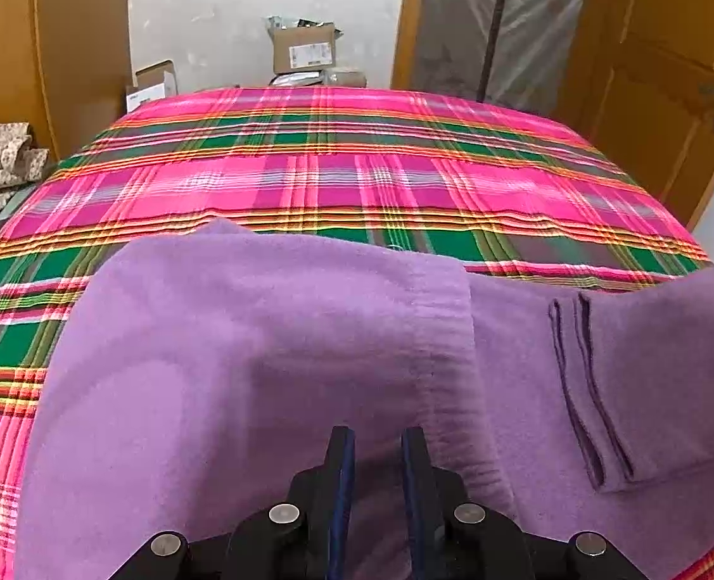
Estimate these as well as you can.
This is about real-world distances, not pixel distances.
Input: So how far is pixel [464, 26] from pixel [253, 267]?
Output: 171.9 cm
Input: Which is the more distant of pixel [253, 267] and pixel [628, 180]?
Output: Pixel [628, 180]
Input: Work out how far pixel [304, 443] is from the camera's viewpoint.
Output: 13.1 cm
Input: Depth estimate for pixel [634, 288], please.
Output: 25.4 cm
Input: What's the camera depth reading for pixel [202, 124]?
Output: 43.6 cm
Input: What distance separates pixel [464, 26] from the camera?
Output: 135.9 cm
